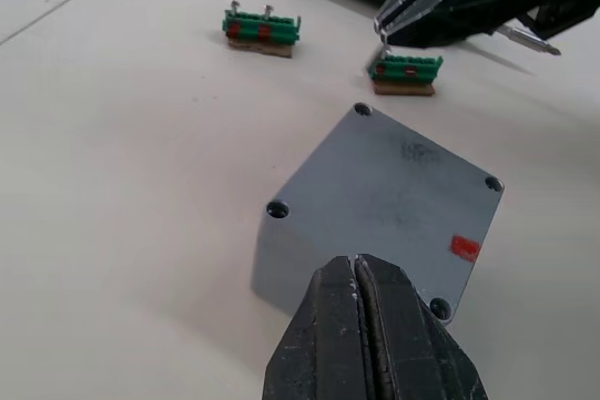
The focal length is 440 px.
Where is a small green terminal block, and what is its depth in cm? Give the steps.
Location: (264, 33)
Opposite edges: (223, 22), (298, 34)
Size in pixels = sqrt((298 - 223)^2 + (34 - 22)^2) = 76 px
Actual size: about 4.8 cm
Distance = focal length * actual size / size in pixels = 440 * 4.8 / 76 = 27.8 cm
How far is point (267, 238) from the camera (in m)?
0.154
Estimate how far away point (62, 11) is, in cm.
27.2
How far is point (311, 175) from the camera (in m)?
0.160
